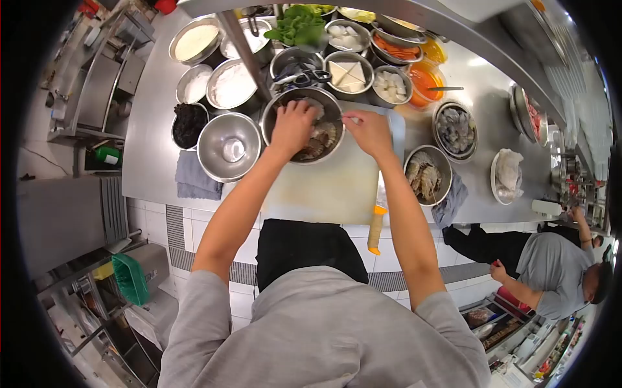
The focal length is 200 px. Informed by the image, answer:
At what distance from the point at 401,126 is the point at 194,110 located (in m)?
0.59

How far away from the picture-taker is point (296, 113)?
408mm

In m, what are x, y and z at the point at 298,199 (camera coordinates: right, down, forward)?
(-0.056, 0.025, 0.513)

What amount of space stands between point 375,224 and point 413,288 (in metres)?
0.24

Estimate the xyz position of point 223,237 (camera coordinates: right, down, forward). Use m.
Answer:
(-0.158, 0.077, 0.294)

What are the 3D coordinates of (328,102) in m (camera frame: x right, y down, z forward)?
(0.021, -0.234, 0.492)

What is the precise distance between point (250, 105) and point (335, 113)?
9.57 inches

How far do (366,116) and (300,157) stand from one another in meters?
0.19

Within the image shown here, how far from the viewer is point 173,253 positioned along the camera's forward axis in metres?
1.28

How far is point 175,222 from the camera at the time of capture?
1.28 m

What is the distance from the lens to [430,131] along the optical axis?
55.8 centimetres

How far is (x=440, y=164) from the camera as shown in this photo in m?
0.54

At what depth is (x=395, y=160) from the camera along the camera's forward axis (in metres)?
0.37

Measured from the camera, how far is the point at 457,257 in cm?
143.4

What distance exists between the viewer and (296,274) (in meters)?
0.43

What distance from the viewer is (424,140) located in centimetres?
55.4

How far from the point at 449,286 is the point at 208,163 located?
2171 mm

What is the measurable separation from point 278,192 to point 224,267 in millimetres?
263
